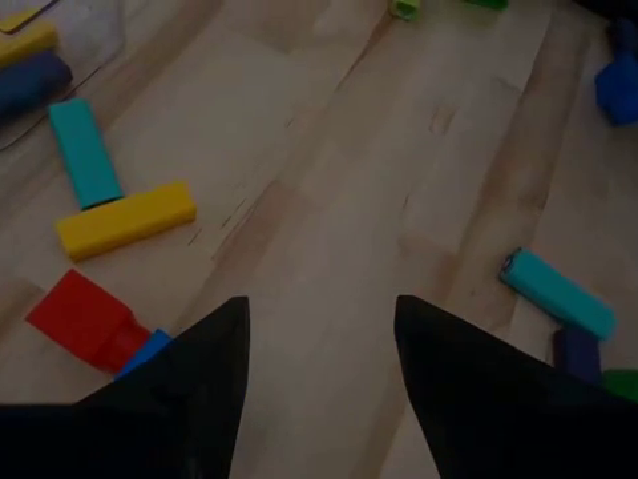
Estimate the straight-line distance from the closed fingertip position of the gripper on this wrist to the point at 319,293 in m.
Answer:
0.158

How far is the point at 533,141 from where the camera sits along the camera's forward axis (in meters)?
0.371

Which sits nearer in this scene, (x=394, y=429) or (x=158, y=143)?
(x=394, y=429)

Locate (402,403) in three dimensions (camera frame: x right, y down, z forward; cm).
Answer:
(4.8, 9.6, 25.4)

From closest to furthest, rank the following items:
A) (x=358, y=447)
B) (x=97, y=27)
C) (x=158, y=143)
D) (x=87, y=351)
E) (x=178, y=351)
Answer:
1. (x=178, y=351)
2. (x=87, y=351)
3. (x=358, y=447)
4. (x=158, y=143)
5. (x=97, y=27)

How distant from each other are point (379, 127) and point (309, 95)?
0.059 metres

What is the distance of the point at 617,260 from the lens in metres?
0.342

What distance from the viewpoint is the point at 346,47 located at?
0.361 m

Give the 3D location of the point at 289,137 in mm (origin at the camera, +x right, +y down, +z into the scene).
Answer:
(-22, -73, 309)

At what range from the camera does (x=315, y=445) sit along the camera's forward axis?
9.15 inches

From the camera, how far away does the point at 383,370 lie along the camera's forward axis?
0.259m

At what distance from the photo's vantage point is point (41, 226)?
9.40 inches

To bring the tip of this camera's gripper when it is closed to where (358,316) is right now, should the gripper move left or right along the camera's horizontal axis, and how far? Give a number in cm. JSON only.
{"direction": "right", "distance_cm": 2.2}

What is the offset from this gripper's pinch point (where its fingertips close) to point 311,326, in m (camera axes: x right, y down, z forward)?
(-0.007, 0.032, 0.148)

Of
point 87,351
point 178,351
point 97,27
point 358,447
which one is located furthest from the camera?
point 97,27

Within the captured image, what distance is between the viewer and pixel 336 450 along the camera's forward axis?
23.4 cm

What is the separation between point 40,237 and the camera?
0.236 metres

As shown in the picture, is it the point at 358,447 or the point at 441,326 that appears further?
the point at 358,447

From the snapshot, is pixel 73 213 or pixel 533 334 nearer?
pixel 73 213

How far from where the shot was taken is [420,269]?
0.294 m

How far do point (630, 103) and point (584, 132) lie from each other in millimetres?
43

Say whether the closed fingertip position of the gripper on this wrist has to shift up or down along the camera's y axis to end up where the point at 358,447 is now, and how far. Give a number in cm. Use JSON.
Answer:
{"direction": "down", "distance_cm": 9.5}

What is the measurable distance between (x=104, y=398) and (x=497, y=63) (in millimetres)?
433

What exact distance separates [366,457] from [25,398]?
18.1 centimetres

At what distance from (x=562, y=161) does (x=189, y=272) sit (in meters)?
0.314

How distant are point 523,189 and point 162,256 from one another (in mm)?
274

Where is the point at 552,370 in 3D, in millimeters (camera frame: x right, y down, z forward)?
(37, 21, 70)
